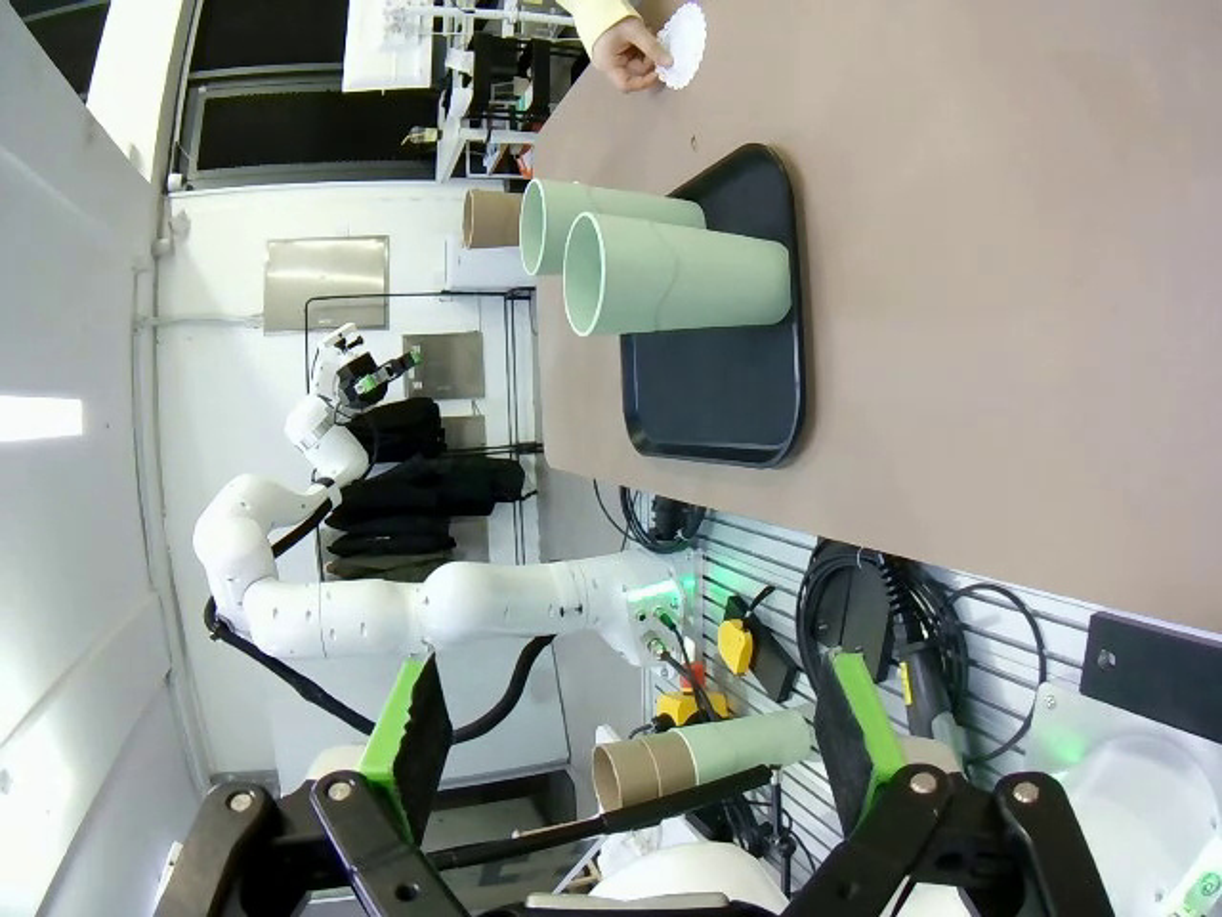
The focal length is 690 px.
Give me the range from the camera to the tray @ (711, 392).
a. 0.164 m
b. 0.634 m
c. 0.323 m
b

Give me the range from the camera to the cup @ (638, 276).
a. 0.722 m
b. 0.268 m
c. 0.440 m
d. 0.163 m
c

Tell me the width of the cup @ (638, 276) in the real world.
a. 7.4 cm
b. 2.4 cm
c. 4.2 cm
a

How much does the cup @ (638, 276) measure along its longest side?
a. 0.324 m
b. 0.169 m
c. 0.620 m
b

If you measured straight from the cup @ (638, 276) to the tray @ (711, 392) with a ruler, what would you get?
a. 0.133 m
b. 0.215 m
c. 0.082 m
b

